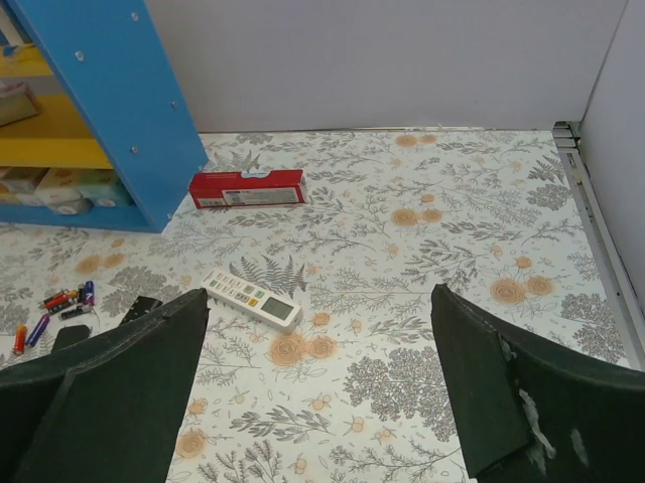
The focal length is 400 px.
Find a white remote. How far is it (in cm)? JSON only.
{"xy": [272, 309], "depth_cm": 49.2}
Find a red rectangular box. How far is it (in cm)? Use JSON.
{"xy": [278, 186], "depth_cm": 61.7}
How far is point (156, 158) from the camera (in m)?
0.62
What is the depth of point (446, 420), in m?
0.40
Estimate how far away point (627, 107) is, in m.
0.55
